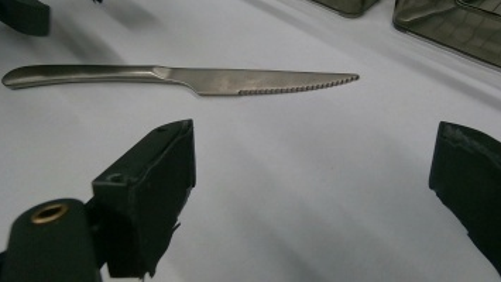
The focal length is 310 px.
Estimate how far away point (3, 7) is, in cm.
16.5
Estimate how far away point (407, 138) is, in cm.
15.4
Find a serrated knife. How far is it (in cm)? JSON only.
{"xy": [210, 81], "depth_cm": 18.8}
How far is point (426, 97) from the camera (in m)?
0.169
